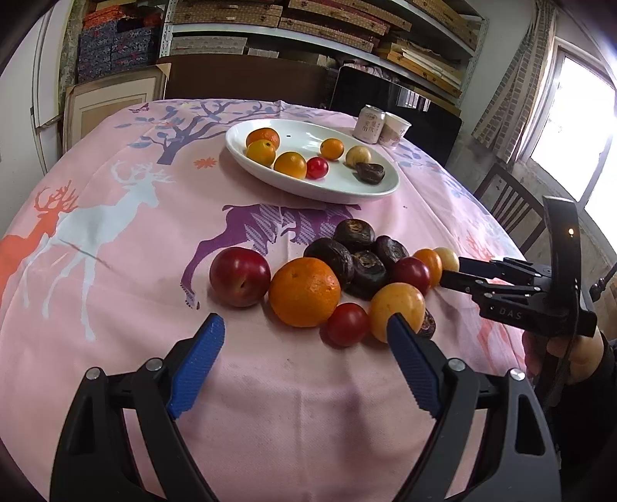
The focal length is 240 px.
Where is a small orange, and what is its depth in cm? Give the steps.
Pixel: (305, 288)
Edges: (277, 316), (331, 270)
Size in the image = √((331 - 277)² + (316 - 270)²) = 71 px
True size ≈ 4.5 cm
Distance = focal length × true size / size in the image = 240 × 4.5 / 71 = 15.2 cm
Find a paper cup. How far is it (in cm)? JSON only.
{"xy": [395, 128], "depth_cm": 48.9}
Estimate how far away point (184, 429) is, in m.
0.092
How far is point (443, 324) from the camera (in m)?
0.189
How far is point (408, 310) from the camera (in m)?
0.141
